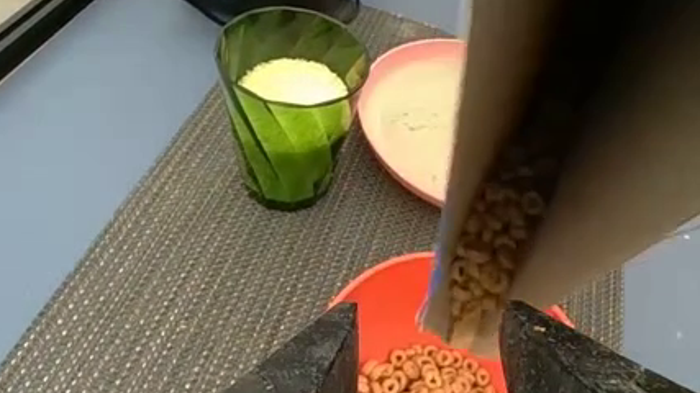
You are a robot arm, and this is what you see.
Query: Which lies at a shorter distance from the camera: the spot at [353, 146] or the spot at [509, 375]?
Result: The spot at [509, 375].
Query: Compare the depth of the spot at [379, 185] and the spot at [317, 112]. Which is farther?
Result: The spot at [379, 185].
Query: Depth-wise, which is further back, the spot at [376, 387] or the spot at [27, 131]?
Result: The spot at [27, 131].
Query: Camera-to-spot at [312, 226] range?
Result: 0.376 meters.
